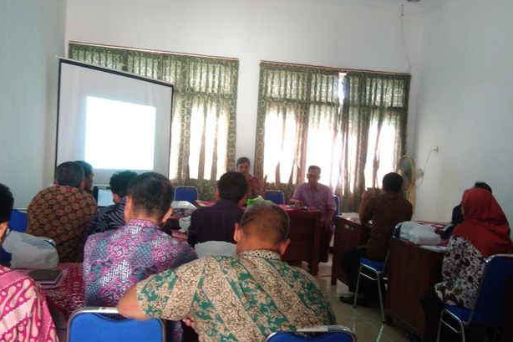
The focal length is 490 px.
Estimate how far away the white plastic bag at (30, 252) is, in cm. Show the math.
Edges: (2, 247), (59, 258)
Real size ≈ 28.0 cm
Size in the image = √((59 − 2)² + (258 − 247)²) = 58 px
Depth = focal length × real size / size in the image = 490 × 28.0 / 58 = 236.6 cm
